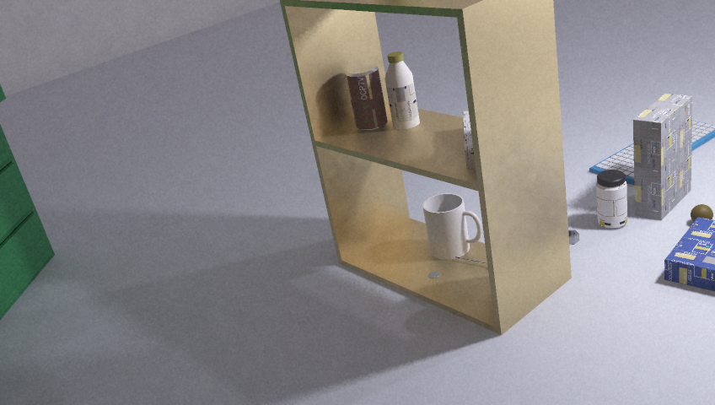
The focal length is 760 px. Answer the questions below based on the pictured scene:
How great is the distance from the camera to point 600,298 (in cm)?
140.0

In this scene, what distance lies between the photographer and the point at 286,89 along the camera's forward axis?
291.0 centimetres

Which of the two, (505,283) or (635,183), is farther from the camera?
(635,183)

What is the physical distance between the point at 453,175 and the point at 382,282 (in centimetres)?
38.4

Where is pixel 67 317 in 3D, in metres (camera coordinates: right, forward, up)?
(-0.648, 1.689, -0.257)

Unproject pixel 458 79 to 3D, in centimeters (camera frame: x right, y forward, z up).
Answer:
(35.2, 264.8, 42.9)

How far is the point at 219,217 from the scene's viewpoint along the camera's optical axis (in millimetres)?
2008

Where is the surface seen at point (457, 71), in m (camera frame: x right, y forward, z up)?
(0.361, 2.733, 0.473)

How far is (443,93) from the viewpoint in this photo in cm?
255.2

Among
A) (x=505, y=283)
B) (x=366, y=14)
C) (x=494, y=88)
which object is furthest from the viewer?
(x=366, y=14)

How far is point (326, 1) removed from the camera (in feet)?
4.35

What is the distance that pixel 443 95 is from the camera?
2529mm

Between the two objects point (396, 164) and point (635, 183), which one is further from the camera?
point (635, 183)

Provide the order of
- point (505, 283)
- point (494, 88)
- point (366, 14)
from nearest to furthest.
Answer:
point (494, 88), point (505, 283), point (366, 14)

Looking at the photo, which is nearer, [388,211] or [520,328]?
[520,328]

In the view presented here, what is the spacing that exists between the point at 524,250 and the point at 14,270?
119.6 centimetres

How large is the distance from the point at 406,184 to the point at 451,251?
430 millimetres

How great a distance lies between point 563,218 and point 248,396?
2.158ft

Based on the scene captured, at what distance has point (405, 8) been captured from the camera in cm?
118.4

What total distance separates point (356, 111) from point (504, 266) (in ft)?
1.45

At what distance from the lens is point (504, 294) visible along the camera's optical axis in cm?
133.4

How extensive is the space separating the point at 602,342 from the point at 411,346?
331 mm

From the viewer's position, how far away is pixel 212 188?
7.178 feet
